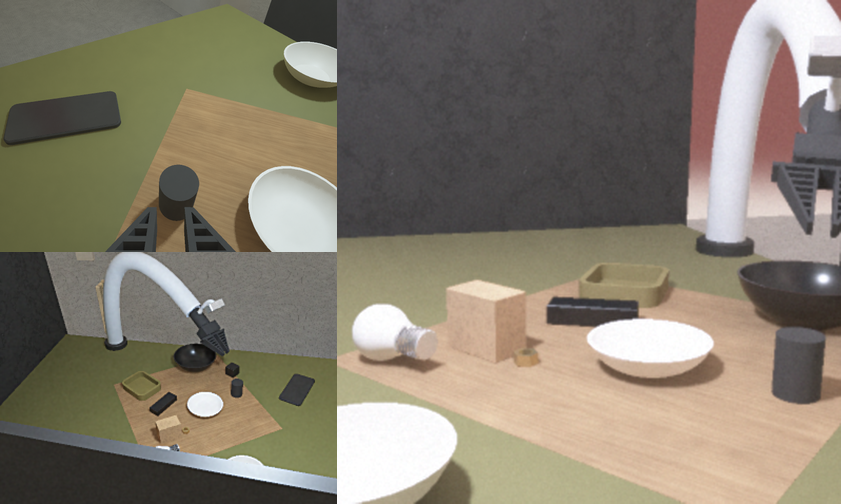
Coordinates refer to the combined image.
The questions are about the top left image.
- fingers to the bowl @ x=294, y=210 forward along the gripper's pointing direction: 11.1 centimetres
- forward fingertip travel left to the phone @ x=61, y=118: 20.3 centimetres
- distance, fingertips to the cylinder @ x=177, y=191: 8.9 centimetres
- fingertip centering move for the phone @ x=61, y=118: Left: 14.5 centimetres, up: 0.1 centimetres
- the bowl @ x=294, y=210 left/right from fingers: Right: 13.1 centimetres
